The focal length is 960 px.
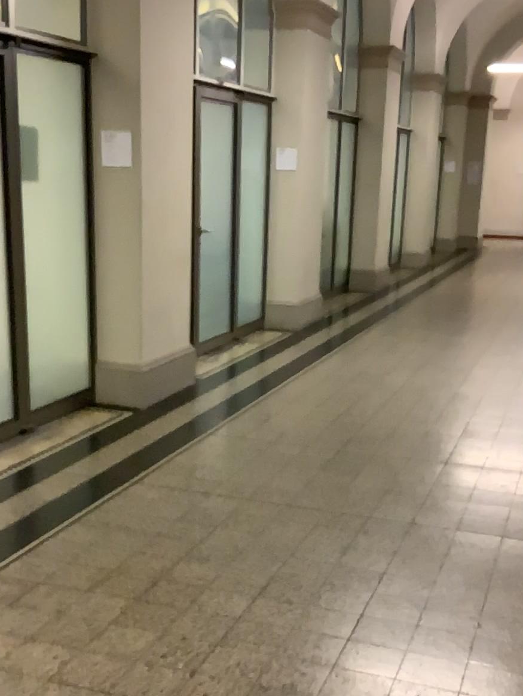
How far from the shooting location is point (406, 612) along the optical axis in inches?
134

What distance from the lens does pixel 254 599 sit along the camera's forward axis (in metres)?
3.50

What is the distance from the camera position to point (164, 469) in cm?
488

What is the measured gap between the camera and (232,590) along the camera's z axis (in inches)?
141

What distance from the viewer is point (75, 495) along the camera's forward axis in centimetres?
447

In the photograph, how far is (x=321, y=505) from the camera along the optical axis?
14.7ft

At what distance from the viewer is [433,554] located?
3.94 metres

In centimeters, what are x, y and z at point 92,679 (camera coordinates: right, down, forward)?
(-52, 102, 290)

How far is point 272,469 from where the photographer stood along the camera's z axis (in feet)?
16.2

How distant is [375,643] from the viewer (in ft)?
10.4
